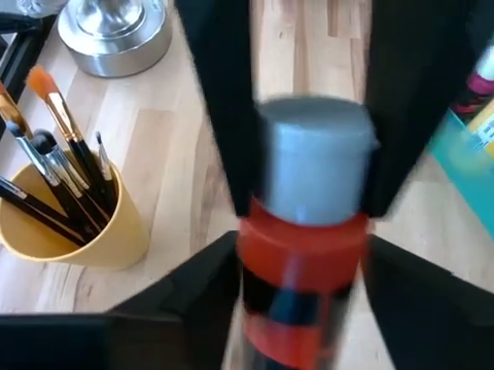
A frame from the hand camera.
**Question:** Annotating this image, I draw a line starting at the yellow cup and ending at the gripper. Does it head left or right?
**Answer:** right

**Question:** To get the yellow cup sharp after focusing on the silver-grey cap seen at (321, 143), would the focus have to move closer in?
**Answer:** no

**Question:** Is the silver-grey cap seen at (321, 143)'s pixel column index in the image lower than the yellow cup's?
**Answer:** no

